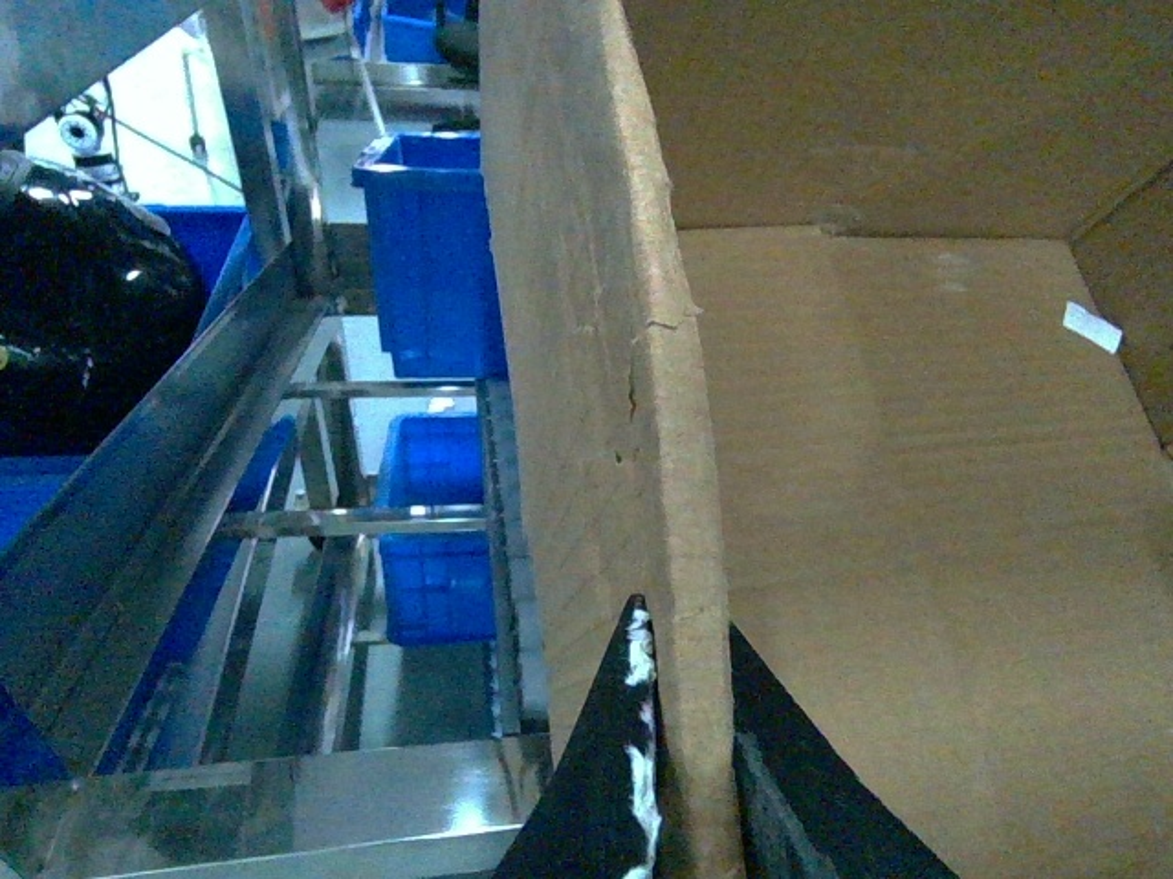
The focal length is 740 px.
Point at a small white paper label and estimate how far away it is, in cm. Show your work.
Pixel: (1082, 321)
Opposite edges: (1066, 312), (1118, 342)
Size in the image = √((1118 − 1066)² + (342 − 312)²) = 60 px
Physical size ≈ 2.9 cm
Distance = focal length × physical size ÷ size in the image = 740 × 2.9 ÷ 60 = 35.8 cm
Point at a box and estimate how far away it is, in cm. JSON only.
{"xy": [422, 315], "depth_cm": 61.2}
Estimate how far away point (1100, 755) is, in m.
0.27
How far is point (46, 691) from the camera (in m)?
0.34
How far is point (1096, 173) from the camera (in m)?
0.33
